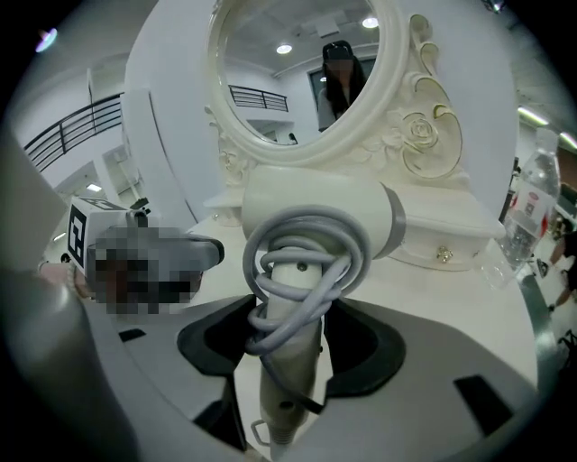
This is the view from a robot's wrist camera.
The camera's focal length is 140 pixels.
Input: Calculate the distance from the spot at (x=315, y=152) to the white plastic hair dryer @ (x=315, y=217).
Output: Approx. 0.255 meters.
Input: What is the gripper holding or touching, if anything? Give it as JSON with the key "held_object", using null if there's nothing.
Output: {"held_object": "hair dryer"}
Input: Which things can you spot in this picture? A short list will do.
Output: hair dryer, cord, mirror, dressing table, plastic bottle, railing, person's reflection
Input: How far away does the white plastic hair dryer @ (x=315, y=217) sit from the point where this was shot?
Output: Approx. 0.068 meters.
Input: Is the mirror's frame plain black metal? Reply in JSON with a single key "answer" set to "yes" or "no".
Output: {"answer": "no"}
